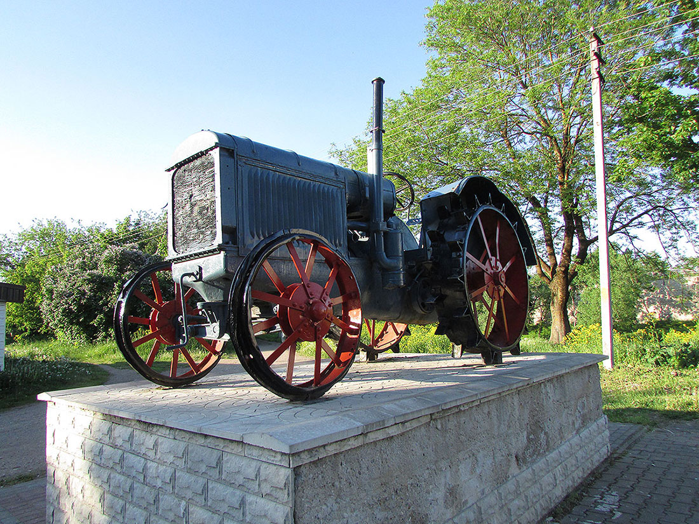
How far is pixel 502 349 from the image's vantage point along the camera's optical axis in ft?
15.9

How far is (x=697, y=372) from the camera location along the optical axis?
359 inches

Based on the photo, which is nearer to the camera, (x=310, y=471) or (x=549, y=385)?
(x=310, y=471)

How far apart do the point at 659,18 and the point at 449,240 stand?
12549 millimetres

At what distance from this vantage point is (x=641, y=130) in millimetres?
11336

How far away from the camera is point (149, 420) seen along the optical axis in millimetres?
2738

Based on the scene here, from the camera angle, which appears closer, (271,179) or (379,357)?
(271,179)

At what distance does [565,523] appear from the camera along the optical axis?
12.4ft

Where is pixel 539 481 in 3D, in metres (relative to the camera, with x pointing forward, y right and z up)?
(3.99, 1.54, -1.77)

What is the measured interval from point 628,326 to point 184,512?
1895cm

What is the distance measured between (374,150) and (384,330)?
2.75 m

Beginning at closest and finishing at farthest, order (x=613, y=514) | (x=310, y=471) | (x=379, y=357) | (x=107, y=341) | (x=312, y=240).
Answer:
1. (x=310, y=471)
2. (x=312, y=240)
3. (x=613, y=514)
4. (x=379, y=357)
5. (x=107, y=341)

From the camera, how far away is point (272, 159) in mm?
3486

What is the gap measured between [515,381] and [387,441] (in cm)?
171

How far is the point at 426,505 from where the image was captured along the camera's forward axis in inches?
108

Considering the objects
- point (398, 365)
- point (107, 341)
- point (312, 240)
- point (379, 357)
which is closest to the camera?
point (312, 240)

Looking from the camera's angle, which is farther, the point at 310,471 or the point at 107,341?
the point at 107,341

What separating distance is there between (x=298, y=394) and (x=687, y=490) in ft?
12.5

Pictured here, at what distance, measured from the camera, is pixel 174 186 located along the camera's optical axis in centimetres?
362

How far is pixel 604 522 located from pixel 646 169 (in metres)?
12.6

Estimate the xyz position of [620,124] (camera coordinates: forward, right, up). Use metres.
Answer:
(13.08, 7.18, 3.64)

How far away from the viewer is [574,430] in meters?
4.94

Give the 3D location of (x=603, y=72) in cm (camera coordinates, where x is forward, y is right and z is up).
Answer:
(1342, 690, 517)
